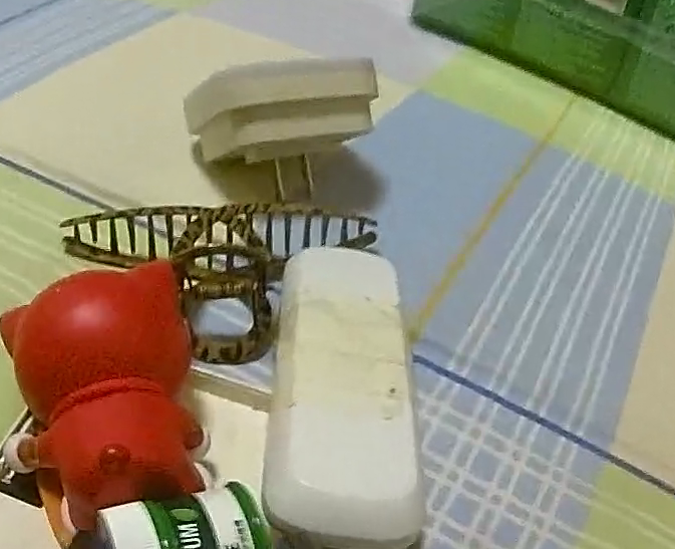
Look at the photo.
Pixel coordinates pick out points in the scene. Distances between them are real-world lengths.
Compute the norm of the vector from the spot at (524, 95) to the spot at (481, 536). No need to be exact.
28 cm.
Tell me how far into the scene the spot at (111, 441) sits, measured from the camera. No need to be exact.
16 cm.
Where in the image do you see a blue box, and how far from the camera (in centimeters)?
Not in this picture.
